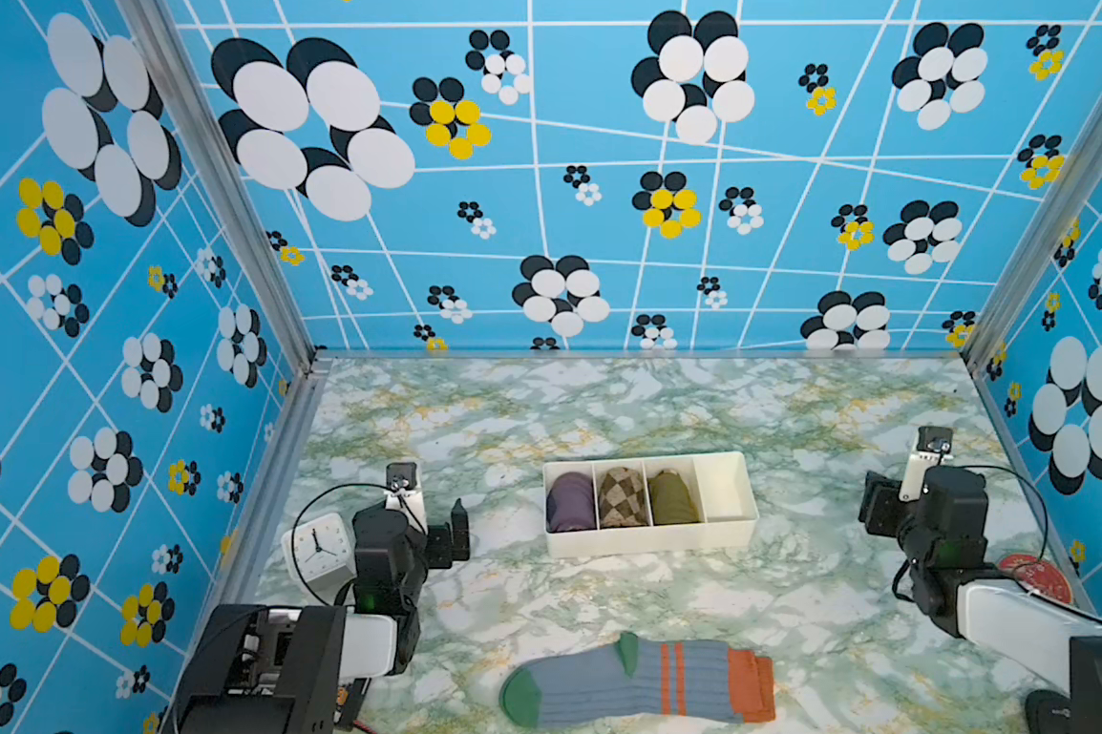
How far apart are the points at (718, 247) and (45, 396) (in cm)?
88.1
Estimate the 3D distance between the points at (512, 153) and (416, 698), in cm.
73.5
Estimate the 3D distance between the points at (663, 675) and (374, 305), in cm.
75.0
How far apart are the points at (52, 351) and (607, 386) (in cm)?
74.2
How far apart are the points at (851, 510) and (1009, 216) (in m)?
0.499
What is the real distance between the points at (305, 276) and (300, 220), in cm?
10.5
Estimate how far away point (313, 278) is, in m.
1.141
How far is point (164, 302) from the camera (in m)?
0.892
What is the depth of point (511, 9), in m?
0.852
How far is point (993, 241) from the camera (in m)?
1.078
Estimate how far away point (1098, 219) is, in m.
0.966
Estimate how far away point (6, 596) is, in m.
0.658
